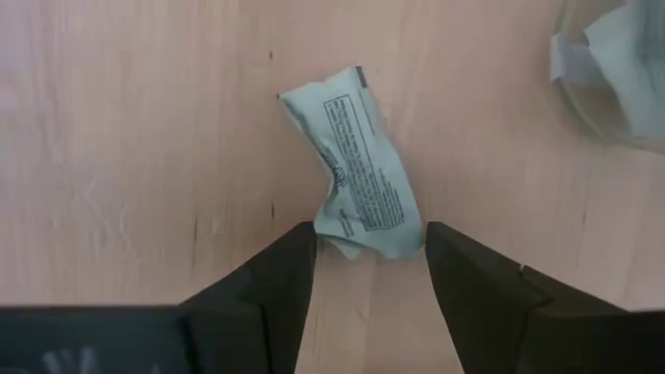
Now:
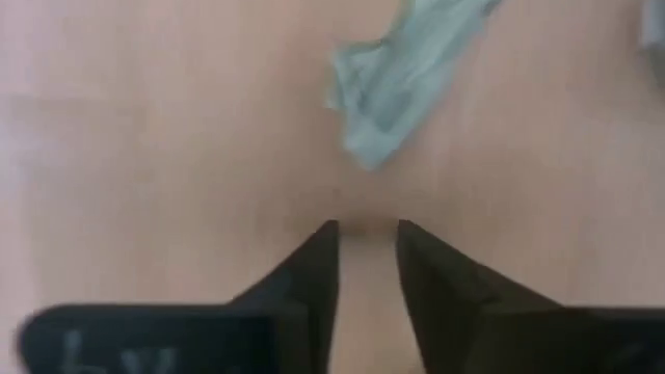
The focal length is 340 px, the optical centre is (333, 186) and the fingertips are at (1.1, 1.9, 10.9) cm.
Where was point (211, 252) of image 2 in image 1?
[133, 270]
